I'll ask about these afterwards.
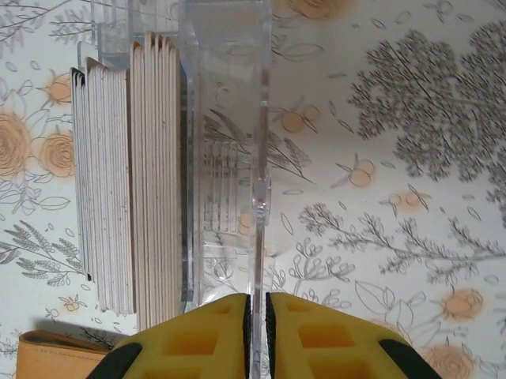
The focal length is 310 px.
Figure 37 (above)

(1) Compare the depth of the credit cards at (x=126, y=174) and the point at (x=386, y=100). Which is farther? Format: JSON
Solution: {"answer": "point at (x=386, y=100)"}
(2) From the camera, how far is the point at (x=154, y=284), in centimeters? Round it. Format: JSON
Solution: {"answer_cm": 11}
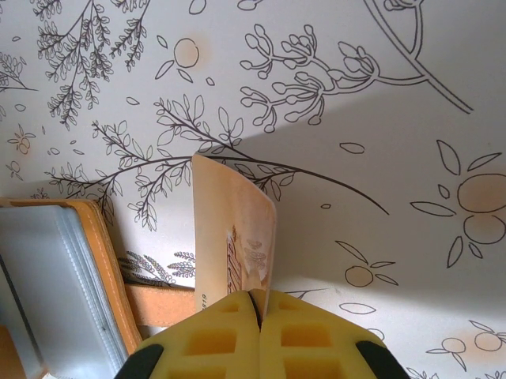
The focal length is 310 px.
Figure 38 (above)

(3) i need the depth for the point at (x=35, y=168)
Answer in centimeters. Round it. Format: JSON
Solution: {"answer_cm": 14}
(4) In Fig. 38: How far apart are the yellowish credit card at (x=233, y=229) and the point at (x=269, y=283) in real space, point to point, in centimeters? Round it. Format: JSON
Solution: {"answer_cm": 2}
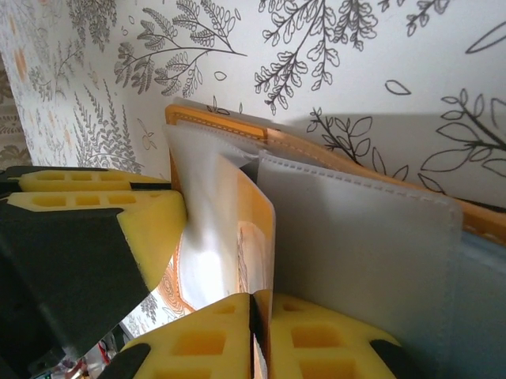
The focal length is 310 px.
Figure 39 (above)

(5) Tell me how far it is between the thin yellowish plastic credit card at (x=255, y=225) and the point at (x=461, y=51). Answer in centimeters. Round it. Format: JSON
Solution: {"answer_cm": 6}
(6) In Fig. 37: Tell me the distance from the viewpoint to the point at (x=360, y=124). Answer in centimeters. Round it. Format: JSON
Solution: {"answer_cm": 16}
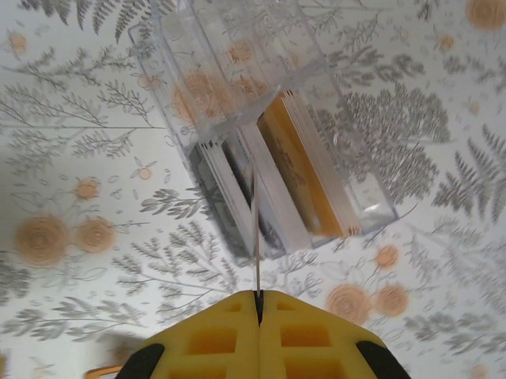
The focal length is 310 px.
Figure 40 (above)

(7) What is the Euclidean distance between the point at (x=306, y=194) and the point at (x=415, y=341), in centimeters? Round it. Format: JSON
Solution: {"answer_cm": 19}
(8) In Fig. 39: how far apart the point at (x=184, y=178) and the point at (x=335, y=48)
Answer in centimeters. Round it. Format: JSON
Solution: {"answer_cm": 8}
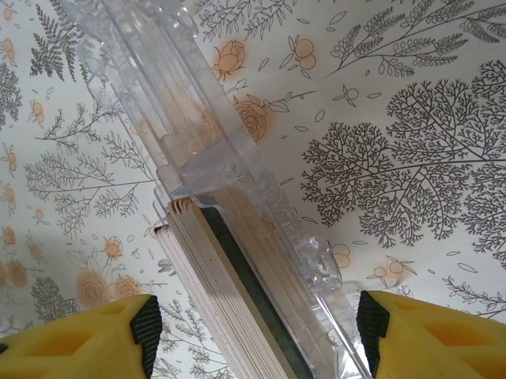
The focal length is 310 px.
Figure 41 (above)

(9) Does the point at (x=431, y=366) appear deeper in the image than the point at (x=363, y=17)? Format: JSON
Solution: {"answer": false}
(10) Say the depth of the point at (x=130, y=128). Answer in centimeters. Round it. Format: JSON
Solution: {"answer_cm": 22}
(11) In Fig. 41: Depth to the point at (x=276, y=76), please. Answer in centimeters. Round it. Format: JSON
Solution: {"answer_cm": 18}
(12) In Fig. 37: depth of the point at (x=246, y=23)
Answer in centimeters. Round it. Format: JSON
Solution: {"answer_cm": 16}
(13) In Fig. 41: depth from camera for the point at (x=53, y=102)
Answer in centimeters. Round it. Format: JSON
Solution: {"answer_cm": 25}
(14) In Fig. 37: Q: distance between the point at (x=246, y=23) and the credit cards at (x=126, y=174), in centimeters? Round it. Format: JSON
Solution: {"answer_cm": 11}
